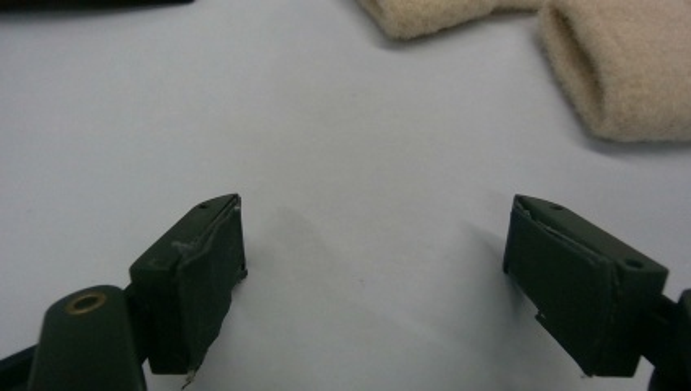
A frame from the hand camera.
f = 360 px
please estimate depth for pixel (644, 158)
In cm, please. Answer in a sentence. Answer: Along the camera's viewing axis, pixel (644, 158) is 12.5 cm out.
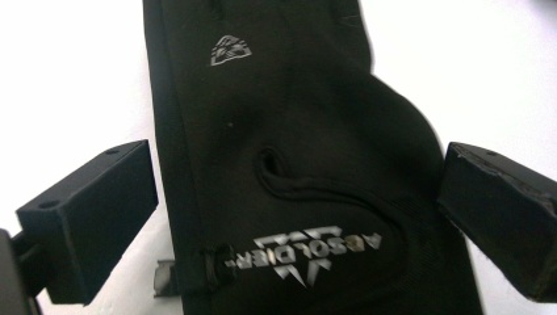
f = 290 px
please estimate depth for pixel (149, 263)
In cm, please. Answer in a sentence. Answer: Along the camera's viewing axis, pixel (149, 263) is 11.2 cm out.
